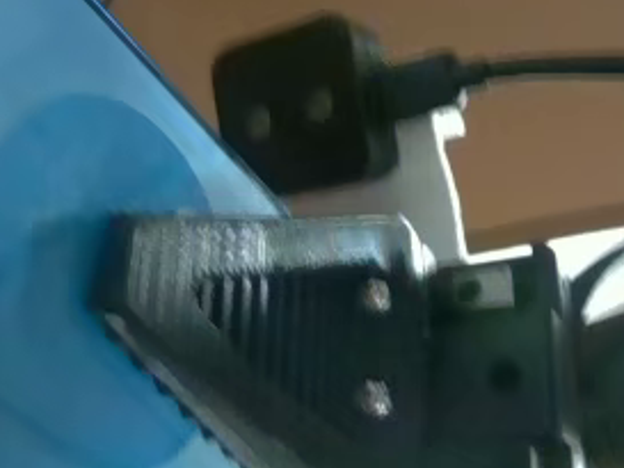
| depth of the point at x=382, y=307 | 14.8 centimeters. |
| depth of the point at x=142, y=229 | 11.0 centimeters. |
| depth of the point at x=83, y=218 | 10.7 centimeters. |
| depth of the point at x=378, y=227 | 15.2 centimeters. |
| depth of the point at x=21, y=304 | 9.1 centimeters. |
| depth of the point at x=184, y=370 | 11.1 centimeters. |
